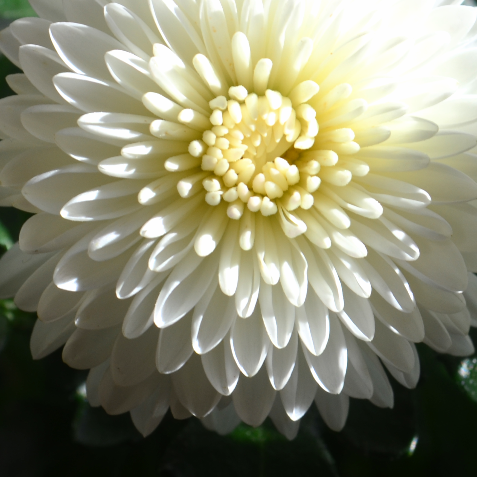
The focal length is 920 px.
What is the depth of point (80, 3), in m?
0.10
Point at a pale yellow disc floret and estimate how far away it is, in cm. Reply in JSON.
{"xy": [258, 153], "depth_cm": 10.6}
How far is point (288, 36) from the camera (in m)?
0.10
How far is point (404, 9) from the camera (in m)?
0.10
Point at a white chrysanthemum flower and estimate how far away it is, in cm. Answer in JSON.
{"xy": [251, 166], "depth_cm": 10.4}
